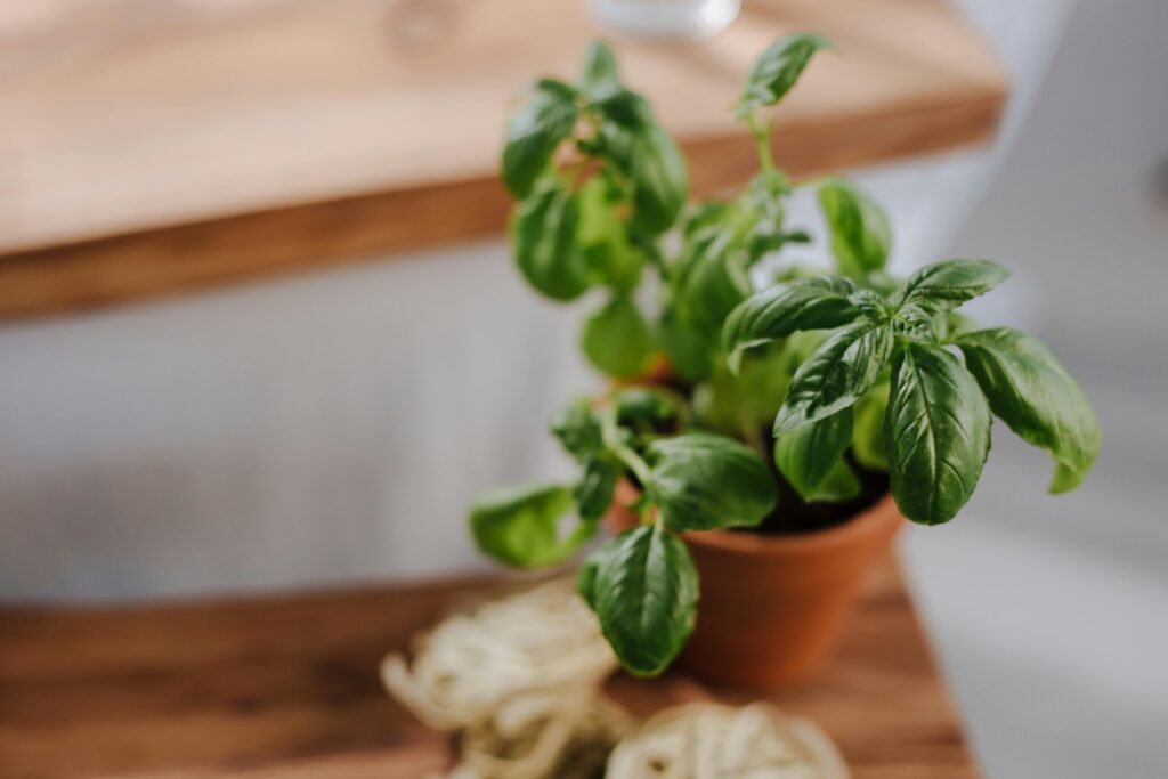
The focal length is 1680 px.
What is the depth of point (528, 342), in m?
1.071
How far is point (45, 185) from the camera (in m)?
0.831
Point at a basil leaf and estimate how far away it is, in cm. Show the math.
Location: (933, 432)
Edges: (931, 346), (935, 524)
Apparent span = sqrt((935 - 931)**2 + (524 - 346)**2) = 178 px
Physical span ~ 6.0 cm
Depth = focal length * physical span / apparent span = 1680 * 6.0 / 178 = 56.6 cm
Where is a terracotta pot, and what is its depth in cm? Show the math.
Location: (773, 592)
Edges: (698, 616), (885, 552)
Apparent span = sqrt((885 - 698)**2 + (616 - 552)**2) = 198 px
Physical span ~ 9.0 cm
Depth = focal length * physical span / apparent span = 1680 * 9.0 / 198 = 76.4 cm
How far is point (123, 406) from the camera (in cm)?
102.6
